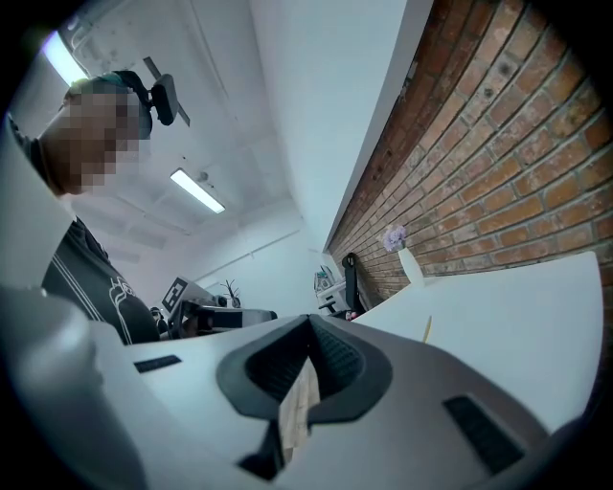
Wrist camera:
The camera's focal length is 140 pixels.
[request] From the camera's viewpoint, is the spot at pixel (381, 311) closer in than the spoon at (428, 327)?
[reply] no
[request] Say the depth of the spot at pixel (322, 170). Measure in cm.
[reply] 106.8 cm, roughly.
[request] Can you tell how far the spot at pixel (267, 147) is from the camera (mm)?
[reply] I'd say 2115 mm.
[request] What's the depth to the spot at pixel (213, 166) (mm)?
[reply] 1952 mm.
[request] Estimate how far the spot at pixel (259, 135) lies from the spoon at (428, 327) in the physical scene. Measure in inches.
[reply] 106.2 in or so.
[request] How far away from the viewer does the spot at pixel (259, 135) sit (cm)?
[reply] Close to 184.2 cm.
